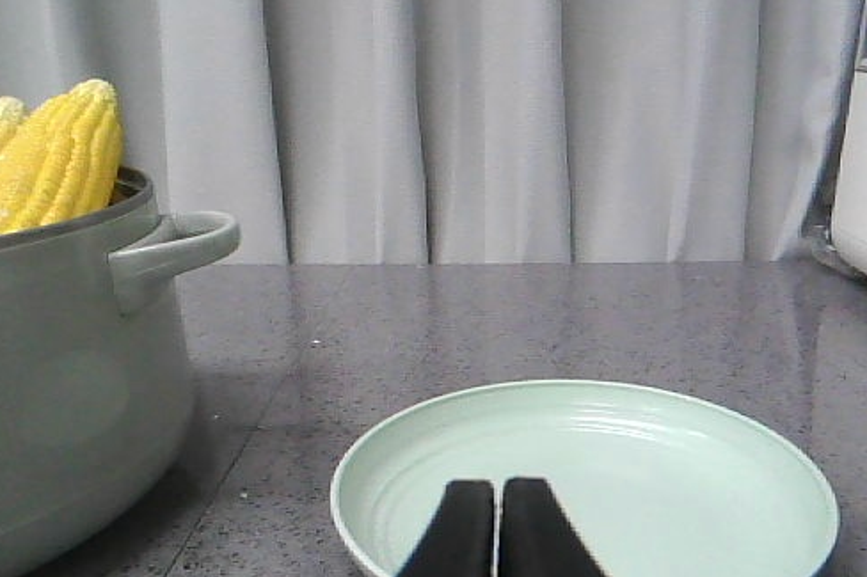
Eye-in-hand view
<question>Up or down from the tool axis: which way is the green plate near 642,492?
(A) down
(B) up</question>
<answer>(A)</answer>
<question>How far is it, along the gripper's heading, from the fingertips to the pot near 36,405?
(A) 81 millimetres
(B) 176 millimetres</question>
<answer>(B)</answer>
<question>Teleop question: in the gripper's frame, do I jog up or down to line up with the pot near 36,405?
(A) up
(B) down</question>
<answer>(B)</answer>
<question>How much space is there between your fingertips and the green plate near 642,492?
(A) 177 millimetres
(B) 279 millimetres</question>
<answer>(B)</answer>
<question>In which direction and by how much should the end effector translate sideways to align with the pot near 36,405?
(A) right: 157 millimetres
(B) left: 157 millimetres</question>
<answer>(B)</answer>
